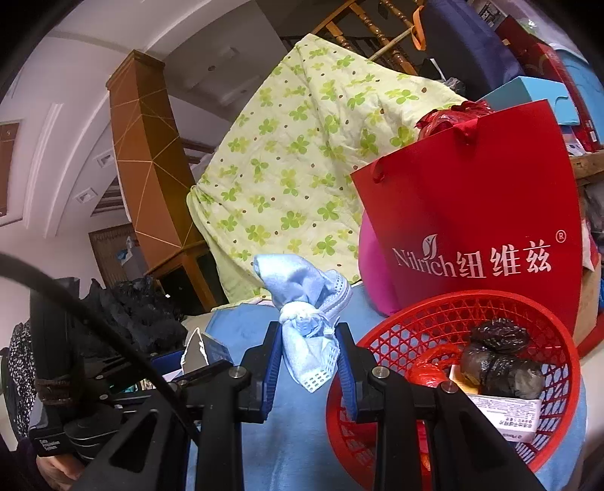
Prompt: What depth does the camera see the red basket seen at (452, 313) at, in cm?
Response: 24.2 cm.

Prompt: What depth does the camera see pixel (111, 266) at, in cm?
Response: 320.5 cm.

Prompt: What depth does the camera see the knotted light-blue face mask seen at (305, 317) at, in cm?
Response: 12.0 cm.

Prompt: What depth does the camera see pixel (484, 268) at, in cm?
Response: 20.9 cm.

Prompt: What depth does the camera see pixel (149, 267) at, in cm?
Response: 123.7 cm.

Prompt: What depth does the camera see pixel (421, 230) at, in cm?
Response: 26.5 cm.

